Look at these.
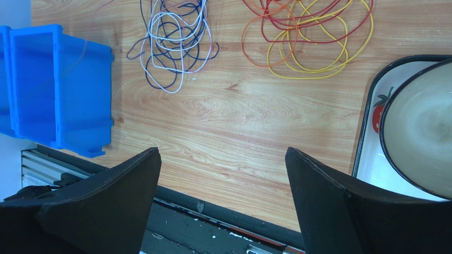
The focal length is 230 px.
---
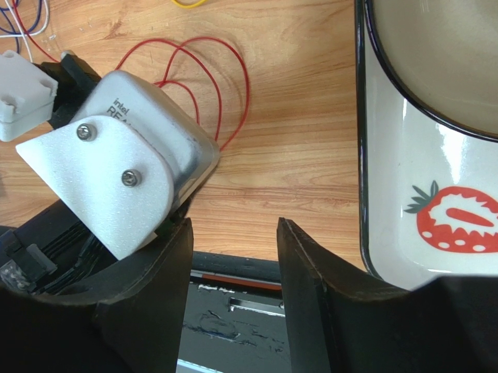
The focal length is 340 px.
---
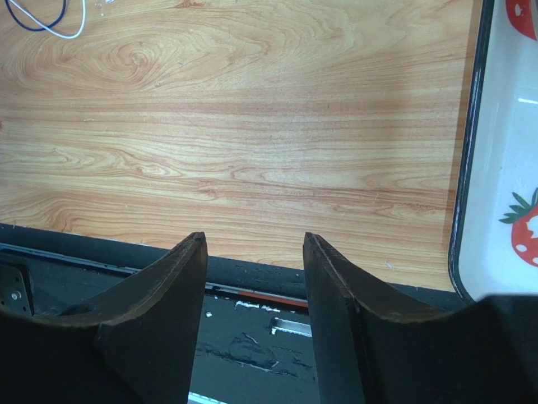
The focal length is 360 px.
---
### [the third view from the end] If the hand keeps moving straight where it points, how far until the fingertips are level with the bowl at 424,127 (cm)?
around 8 centimetres

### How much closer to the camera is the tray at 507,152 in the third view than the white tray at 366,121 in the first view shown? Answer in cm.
6 centimetres

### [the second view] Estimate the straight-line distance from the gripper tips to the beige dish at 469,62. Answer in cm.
around 14 centimetres

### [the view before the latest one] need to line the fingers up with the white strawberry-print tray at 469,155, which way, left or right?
right

